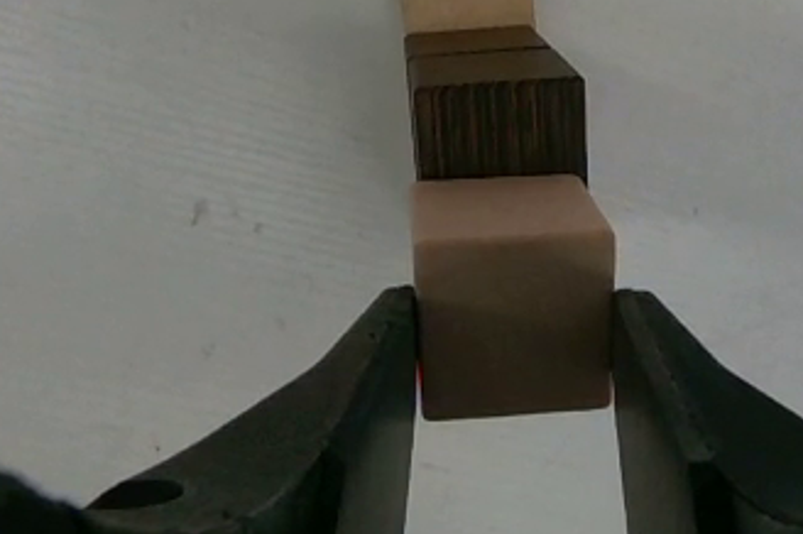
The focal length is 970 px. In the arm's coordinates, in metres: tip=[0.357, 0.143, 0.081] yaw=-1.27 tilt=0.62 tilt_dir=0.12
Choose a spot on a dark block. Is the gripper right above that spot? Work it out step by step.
Dark block: at (493, 111)
Spot straight below the gripper: (522, 287)
Gap right in the image: about -0.002 m
Gap up in the image: about 0.024 m
Image right, in the arm's axes = (cos(yaw), sin(yaw)) = (cos(-1.27), sin(-1.27)) = (0.296, -0.955)
Image up, in the arm's axes = (-sin(yaw), cos(yaw)) = (0.955, 0.296)
Move = gap right * image right + gap up * image up = -0.002 * (0.296, -0.955) + 0.024 * (0.955, 0.296) = (0.022, 0.009) m
Target = tip + move = (0.357, 0.143) + (0.022, 0.009) = (0.379, 0.152) m
Distance to move = sqrt(0.022^2 + 0.009^2) = 0.024 m
Lined up (within 0.02 m)? 0.024 >= 0.02, so no
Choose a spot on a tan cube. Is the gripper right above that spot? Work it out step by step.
Tan cube: at (512, 295)
Spot straight below the gripper: (522, 287)
Gap right in the image: about -0.003 m
Gap up in the image: about 0.004 m
Image right, in the arm's axes = (cos(yaw), sin(yaw)) = (cos(-1.27), sin(-1.27)) = (0.296, -0.955)
Image up, in the arm's axes = (-sin(yaw), cos(yaw)) = (0.955, 0.296)
Move = gap right * image right + gap up * image up = -0.003 * (0.296, -0.955) + 0.004 * (0.955, 0.296) = (0.003, 0.004) m
Target = tip + move = (0.357, 0.143) + (0.003, 0.004) = (0.360, 0.147) m
Distance to move = sqrt(0.003^2 + 0.004^2) = 0.005 m
Lined up (within 0.02 m)? 0.005 < 0.02, so yes
